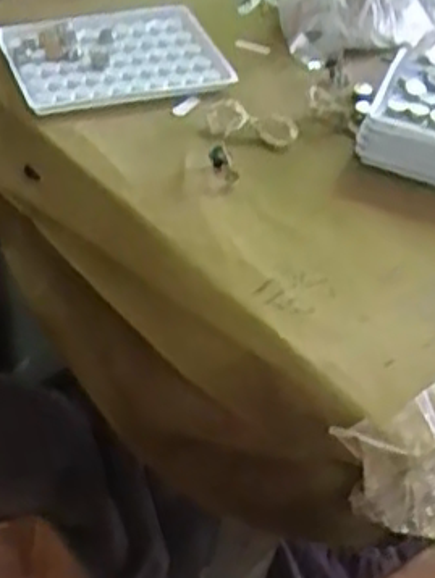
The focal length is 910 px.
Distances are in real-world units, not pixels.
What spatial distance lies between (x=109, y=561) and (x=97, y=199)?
41.9cm

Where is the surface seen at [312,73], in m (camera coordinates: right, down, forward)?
(0.057, -0.130, 0.595)

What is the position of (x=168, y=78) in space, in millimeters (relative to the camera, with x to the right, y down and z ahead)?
(-31, -129, 592)

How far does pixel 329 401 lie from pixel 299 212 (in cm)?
13.0

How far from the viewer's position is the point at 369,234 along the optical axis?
0.501 m

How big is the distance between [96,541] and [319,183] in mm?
438

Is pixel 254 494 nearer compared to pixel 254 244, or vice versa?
pixel 254 244

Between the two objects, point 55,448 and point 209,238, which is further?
point 55,448

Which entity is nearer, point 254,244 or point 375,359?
point 375,359

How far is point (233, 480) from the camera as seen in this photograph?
1.712ft

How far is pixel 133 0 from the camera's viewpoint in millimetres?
684

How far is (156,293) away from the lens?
0.485 meters

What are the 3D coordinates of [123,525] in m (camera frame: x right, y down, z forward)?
(-0.087, 0.220, 0.820)

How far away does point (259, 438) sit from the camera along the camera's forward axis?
469mm

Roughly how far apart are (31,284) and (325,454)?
12.41 inches

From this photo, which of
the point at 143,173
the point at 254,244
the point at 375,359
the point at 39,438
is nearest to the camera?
the point at 375,359

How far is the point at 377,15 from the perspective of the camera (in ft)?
2.055

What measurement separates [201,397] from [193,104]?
18.9 cm

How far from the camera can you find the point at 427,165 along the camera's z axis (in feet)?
1.705

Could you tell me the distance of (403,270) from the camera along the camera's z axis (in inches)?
18.88

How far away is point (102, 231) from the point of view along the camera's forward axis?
51.3 centimetres

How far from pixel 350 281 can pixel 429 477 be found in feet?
0.360

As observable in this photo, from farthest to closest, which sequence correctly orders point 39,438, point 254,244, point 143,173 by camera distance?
point 39,438 > point 143,173 > point 254,244
